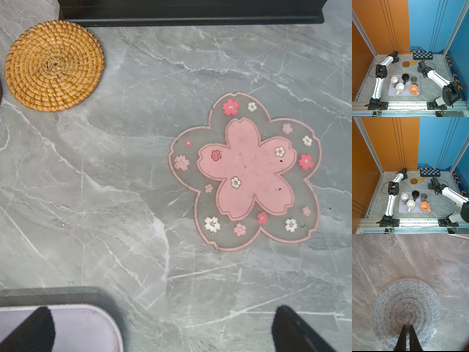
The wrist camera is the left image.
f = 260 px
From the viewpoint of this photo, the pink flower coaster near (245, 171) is 25.6 centimeters away.
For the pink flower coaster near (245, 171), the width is 14.7 centimeters.
